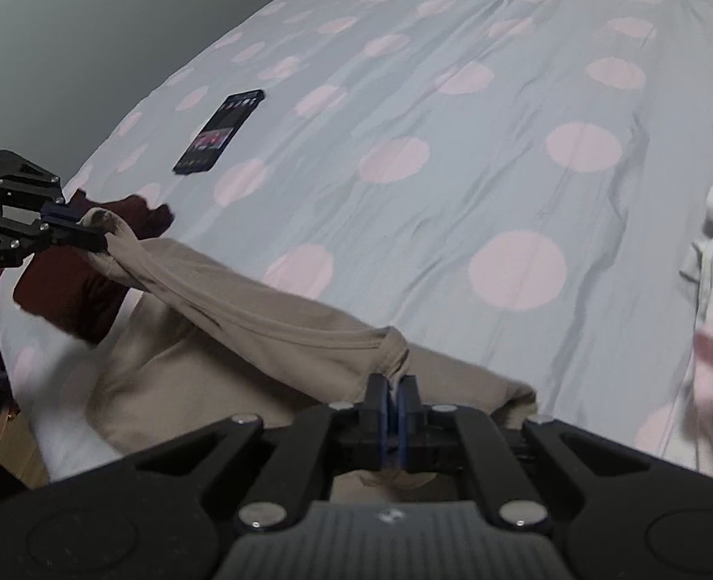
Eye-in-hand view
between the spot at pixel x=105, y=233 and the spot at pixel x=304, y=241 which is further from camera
The spot at pixel x=304, y=241
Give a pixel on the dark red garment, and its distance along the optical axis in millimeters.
x=80, y=284, 440 mm
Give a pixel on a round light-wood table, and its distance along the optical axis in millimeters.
Not found
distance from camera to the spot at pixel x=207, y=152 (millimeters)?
549 mm
